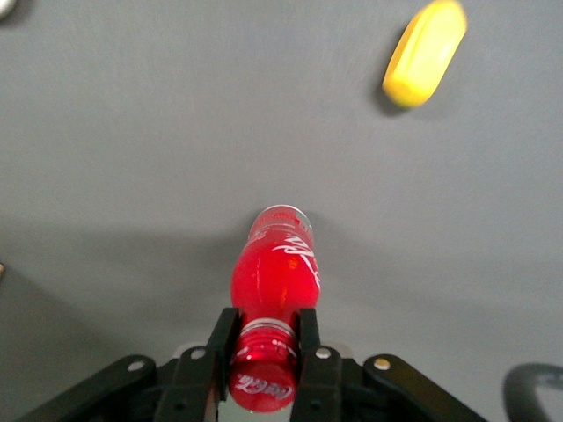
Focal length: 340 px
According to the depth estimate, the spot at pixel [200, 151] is 31.6 cm from the camera.
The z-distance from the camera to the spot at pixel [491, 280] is 34.9 cm.
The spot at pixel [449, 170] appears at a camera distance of 32.5 cm.
